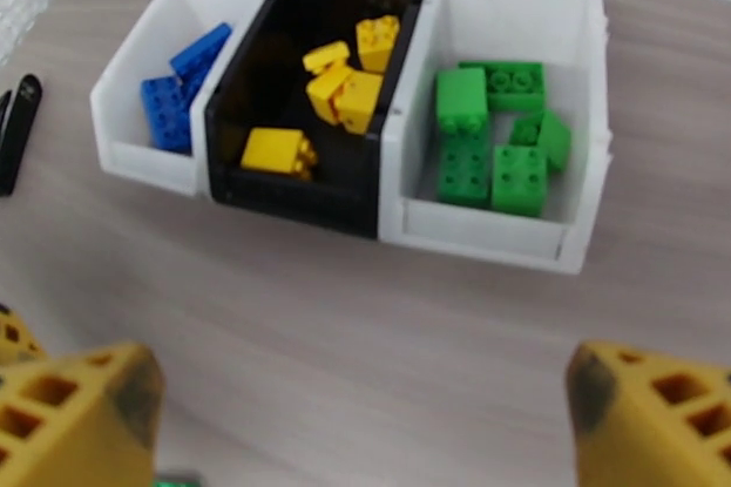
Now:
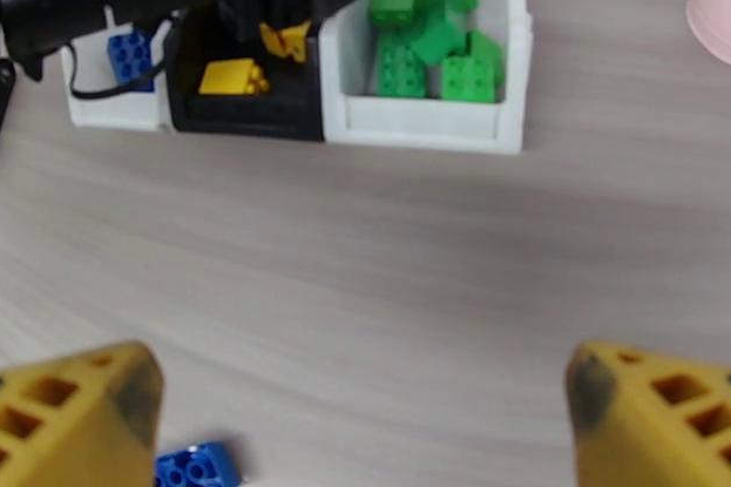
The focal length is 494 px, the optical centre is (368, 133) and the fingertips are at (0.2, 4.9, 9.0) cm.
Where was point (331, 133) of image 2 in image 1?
[386, 234]
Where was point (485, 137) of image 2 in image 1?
[547, 257]
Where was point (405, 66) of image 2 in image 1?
[470, 159]
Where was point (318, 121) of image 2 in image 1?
[373, 221]
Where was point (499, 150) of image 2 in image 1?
[558, 269]
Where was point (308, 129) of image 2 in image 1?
[360, 226]
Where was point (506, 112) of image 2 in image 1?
[572, 234]
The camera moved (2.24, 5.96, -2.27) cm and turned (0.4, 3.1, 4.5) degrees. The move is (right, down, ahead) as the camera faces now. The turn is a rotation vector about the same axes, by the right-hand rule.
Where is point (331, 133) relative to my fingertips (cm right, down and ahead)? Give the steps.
In image 1: (386, 234)
Lens distortion: small
Without the rotation = (386, 234) rotated by (-0.4, -3.1, -4.5) degrees = (367, 237)
Shift in y = 237 - 133 = 104 px
Pixels from centre = 237 - 133 = 104 px
Depth = (focal length * move down - pixels from centre * move ahead) / shift = (494 * 5.96 - 104 * (-2.27)) / 104 = (2944.24 - (-236.08)) / 104 = 3180.32 / 104 = 30.6 cm
Right of the camera = (x - centre x) * depth / focal length = (331 - 368) * 30.6 / 494 = -2.3 cm
Down from the camera = (y - centre y) * depth / focal length = (133 - 133) * 30.6 / 494 = 0.0 cm
From the fingertips = (right, down, depth) - fingertips = (-2.3, 0.0, 30.6) - (0.2, 4.9, 9.0) = (-2.5, -4.9, 21.6) cm
Between the fingers? no
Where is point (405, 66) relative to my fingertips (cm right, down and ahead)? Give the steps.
In image 1: (470, 159)
Lens distortion: small
Without the rotation = (470, 159) rotated by (-0.4, -3.1, -4.5) degrees = (444, 155)
Shift in y = 155 - 66 = 89 px
Pixels from centre = 155 - 133 = 22 px
Depth = (focal length * move down - pixels from centre * move ahead) / shift = (494 * 5.96 - 22 * (-2.27)) / 89 = (2944.24 - (-49.94)) / 89 = 2994.18 / 89 = 33.6 cm
Right of the camera = (x - centre x) * depth / focal length = (405 - 368) * 33.6 / 494 = 2.5 cm
Down from the camera = (y - centre y) * depth / focal length = (66 - 133) * 33.6 / 494 = -4.6 cm
From the fingertips = (right, down, depth) - fingertips = (2.5, -4.6, 33.6) - (0.2, 4.9, 9.0) = (2.3, -9.5, 24.6) cm
Between the fingers? no
